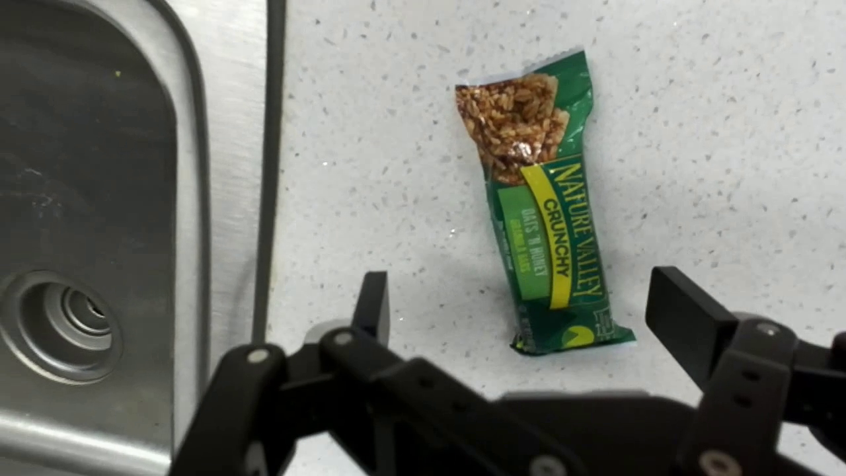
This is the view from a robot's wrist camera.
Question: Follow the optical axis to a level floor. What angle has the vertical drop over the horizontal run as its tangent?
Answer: 68 degrees

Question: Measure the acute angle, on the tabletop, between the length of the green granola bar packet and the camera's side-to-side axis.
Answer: 74 degrees

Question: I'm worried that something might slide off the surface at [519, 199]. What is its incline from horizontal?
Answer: 10 degrees

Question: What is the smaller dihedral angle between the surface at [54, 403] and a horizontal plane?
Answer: 6 degrees

